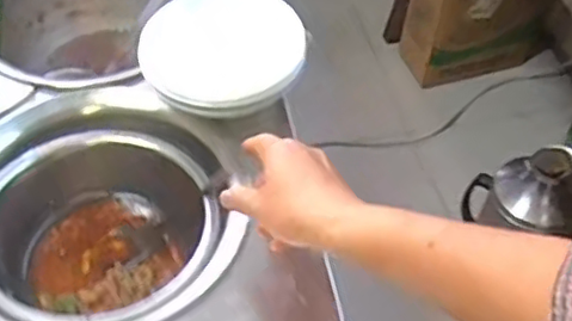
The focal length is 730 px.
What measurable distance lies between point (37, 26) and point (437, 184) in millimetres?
978

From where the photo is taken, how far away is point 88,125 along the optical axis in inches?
25.60

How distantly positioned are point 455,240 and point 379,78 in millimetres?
1473

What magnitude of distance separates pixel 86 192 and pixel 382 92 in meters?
1.261

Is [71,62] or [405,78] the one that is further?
[405,78]

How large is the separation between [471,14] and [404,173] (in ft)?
1.262

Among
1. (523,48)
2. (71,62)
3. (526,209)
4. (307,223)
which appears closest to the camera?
(307,223)

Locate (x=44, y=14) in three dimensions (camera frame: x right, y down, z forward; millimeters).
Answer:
(-307, -185, 923)

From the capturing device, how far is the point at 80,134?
64.6cm

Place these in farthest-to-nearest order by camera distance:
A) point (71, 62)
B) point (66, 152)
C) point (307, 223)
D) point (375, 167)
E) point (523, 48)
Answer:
point (523, 48) → point (375, 167) → point (71, 62) → point (66, 152) → point (307, 223)

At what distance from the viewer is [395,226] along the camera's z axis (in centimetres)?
43.8

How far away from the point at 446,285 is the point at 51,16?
0.687 m

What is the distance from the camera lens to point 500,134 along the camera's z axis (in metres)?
1.778

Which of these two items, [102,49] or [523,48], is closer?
[102,49]

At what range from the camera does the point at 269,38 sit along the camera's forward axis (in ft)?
2.219

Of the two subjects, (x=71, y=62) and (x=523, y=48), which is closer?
(x=71, y=62)

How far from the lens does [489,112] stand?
5.833ft

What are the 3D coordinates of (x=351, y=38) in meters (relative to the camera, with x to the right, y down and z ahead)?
(0.175, -0.325, 1.970)

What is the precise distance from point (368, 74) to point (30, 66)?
1.121 meters

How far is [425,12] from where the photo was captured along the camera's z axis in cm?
170.9

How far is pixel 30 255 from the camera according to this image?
0.658 m

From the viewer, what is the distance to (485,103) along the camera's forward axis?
1777 millimetres

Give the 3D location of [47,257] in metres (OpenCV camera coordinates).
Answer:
(-0.220, 0.089, 0.660)
